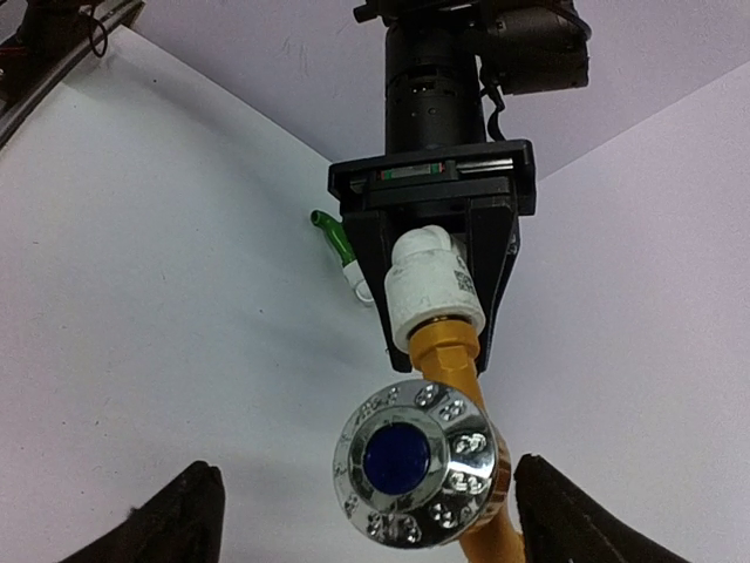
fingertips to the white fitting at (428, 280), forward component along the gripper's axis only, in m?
Roughly 0.070 meters
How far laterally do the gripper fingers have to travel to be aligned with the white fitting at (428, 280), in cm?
2.1 centimeters to the right
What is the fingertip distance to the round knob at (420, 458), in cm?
Roughly 1.9 centimeters
